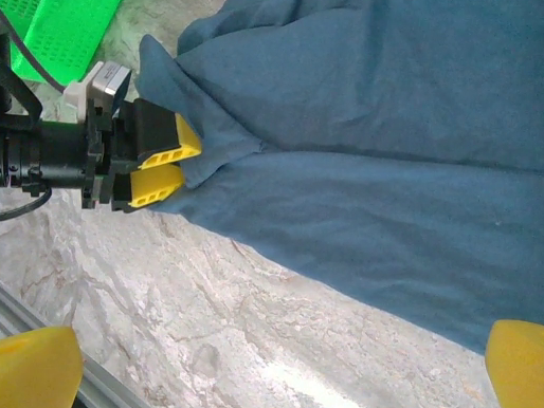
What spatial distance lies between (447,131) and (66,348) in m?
0.271

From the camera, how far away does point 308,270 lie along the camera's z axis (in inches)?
13.04

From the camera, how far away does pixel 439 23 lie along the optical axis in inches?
11.79

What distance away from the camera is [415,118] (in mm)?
301

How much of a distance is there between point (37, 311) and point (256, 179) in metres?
0.393

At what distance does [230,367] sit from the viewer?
0.368 meters

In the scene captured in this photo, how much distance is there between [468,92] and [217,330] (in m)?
0.287

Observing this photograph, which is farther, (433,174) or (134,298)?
(134,298)

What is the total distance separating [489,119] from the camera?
0.894ft

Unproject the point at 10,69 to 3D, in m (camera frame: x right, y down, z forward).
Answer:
(-0.181, -0.093, 0.283)

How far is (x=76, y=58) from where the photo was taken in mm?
540

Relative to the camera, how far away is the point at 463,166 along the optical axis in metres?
0.275

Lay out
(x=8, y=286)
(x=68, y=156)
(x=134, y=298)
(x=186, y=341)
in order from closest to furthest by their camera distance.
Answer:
(x=68, y=156) < (x=186, y=341) < (x=134, y=298) < (x=8, y=286)

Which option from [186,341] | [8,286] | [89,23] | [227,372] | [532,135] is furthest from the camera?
[8,286]

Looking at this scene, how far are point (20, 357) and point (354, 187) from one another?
10.68 inches

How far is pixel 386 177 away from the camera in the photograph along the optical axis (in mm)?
307

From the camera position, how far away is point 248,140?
0.371 m

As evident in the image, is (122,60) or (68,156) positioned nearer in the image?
(68,156)

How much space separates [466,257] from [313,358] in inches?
5.46

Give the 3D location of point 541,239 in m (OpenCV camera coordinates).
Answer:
(0.164, 0.022, 0.248)

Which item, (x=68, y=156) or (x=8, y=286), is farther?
(x=8, y=286)

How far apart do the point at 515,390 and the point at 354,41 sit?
0.302 metres

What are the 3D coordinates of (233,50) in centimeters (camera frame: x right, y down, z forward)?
(-3.7, -14.8, 39.1)
